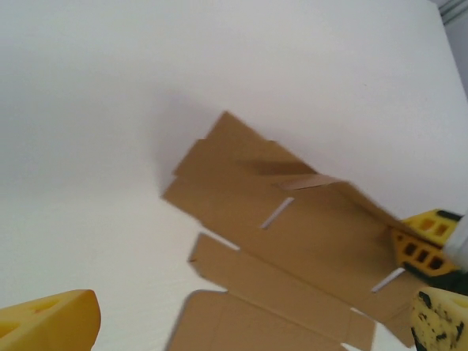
Aligning the TCP with the sheet located at (x=300, y=261) requires a shift to the right.
